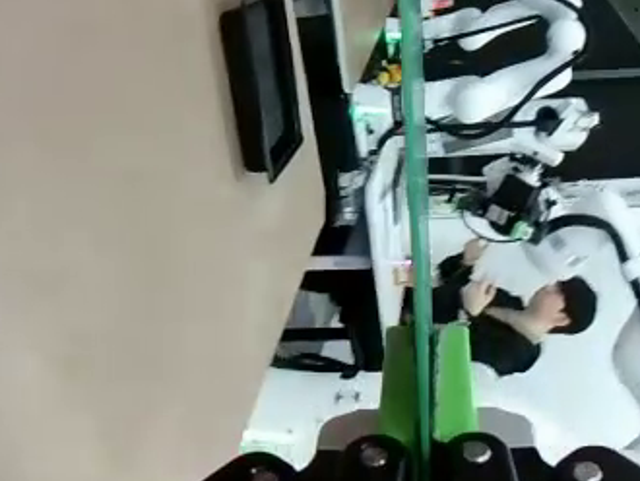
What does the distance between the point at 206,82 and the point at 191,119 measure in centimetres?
4.9

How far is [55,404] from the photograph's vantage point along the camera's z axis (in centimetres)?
38.3

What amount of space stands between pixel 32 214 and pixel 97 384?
12.2 centimetres

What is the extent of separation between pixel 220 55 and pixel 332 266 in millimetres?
1664

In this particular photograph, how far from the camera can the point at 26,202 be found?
1.209 ft

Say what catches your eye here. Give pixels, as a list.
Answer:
- PCB (412, 187)

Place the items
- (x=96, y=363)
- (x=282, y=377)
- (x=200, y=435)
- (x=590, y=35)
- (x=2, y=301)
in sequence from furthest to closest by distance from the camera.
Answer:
(x=590, y=35) > (x=282, y=377) > (x=200, y=435) > (x=96, y=363) > (x=2, y=301)

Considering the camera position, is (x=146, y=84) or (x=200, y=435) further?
(x=200, y=435)

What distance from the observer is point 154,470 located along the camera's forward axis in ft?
1.613

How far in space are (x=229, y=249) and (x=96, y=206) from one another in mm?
238

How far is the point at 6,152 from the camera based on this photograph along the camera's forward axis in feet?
1.149

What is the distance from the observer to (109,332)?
45.2 centimetres

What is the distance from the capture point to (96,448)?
1.382ft

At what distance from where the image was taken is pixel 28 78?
14.41 inches

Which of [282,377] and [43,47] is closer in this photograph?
[43,47]

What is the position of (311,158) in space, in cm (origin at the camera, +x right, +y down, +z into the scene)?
(-1.3, -11.4, 97.6)

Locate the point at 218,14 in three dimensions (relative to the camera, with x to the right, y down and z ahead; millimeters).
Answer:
(-102, -214, 648)

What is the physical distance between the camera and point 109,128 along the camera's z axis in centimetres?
45.6
